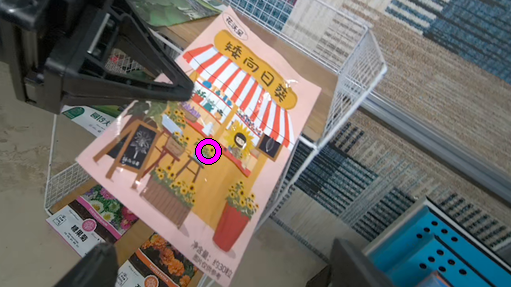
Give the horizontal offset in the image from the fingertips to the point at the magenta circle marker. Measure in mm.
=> left: 12 mm
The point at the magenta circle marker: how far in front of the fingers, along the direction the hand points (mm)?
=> 98 mm
